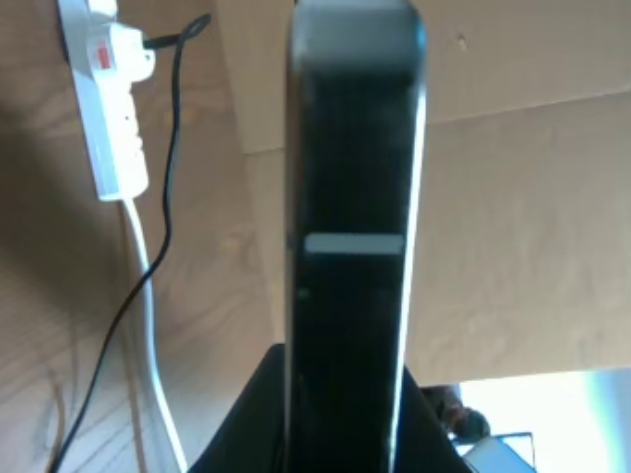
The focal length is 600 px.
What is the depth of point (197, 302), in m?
0.712
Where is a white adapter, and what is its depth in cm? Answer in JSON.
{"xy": [113, 61], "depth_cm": 49.9}
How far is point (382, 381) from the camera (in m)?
0.062
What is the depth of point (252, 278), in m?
0.936
